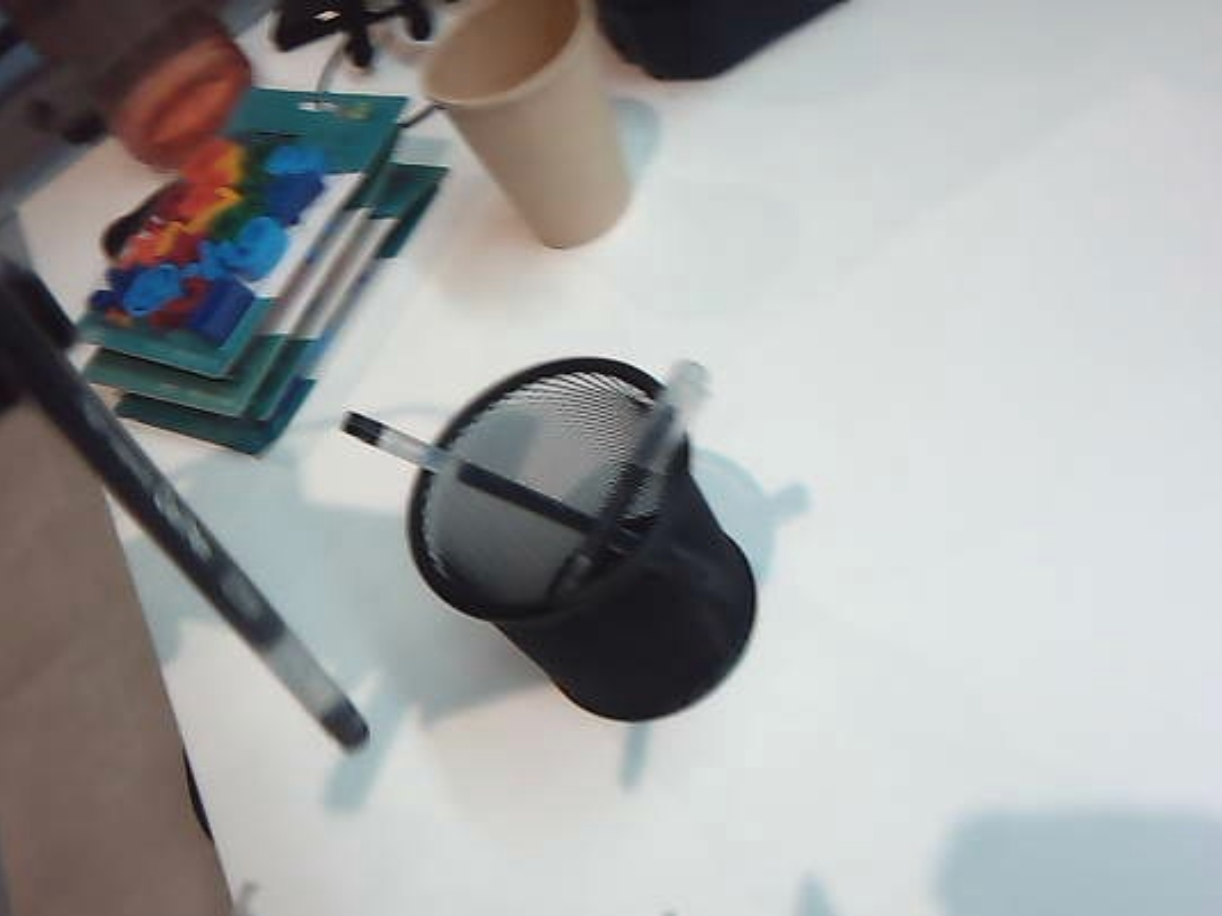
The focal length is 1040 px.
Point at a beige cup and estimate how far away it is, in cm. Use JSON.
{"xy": [540, 85], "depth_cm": 41.2}
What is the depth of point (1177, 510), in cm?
32.6
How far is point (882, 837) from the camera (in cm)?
31.4
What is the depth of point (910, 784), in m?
0.32
